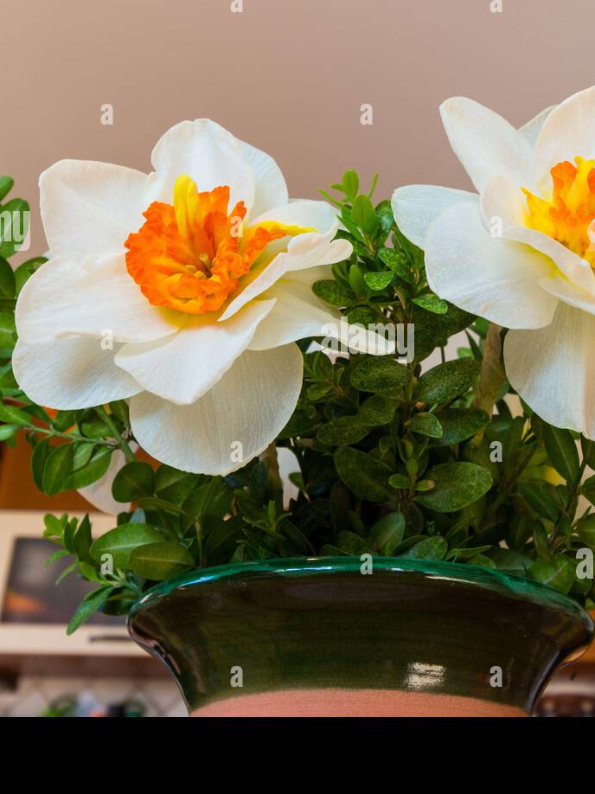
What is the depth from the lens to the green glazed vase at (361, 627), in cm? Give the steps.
Opposite edges: (130, 633), (594, 633)
Physical size across the view ≈ 16.5 cm
Size in the image = 594 - 130 = 464 px
Focal length ≈ 930 px
Distance from the camera = focal length * physical size / size in the image = 930 * 16.5 / 464 = 33.1 cm
